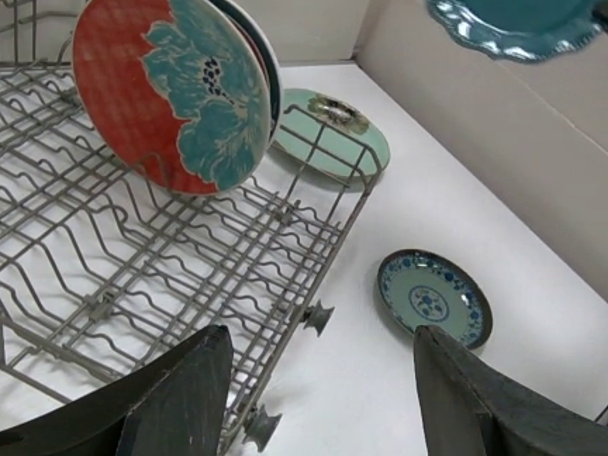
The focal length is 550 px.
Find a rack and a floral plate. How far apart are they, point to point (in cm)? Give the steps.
Rack: pixel (38, 255), depth ≈ 49.0 cm
Floral plate: pixel (171, 82), depth ≈ 53.7 cm
Gap across the image ≈ 20.0 cm
Depth gap = 53.7 - 49.0 = 4.7 cm
Total distance = sqrt(gap across the image^2 + depth gap^2) = sqrt(20.0^2 + 4.7^2) = 20.5 cm
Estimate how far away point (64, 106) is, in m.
0.630
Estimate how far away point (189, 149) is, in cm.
57.4
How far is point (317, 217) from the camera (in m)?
0.677
